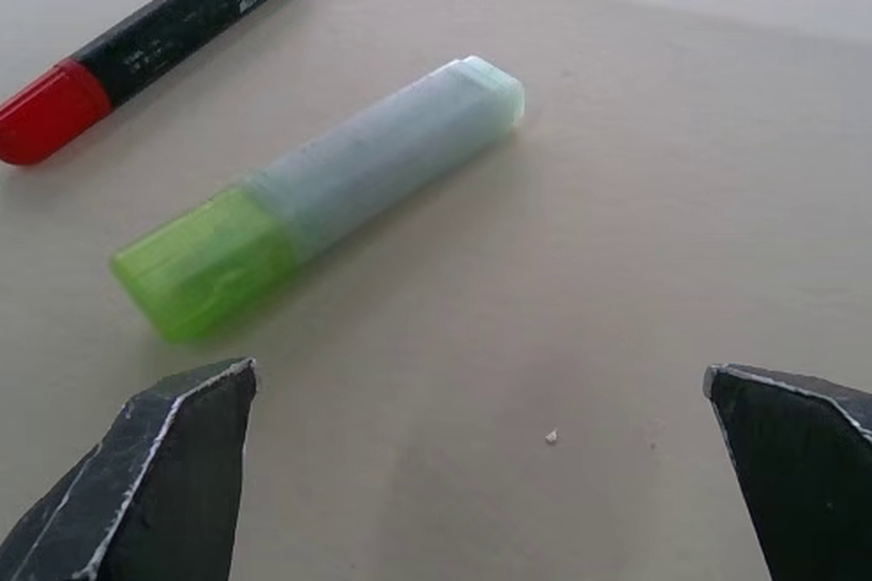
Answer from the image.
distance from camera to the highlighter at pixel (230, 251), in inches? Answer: 6.2
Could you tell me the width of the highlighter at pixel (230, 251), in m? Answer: 0.024
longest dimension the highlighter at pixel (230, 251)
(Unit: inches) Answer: 4.4
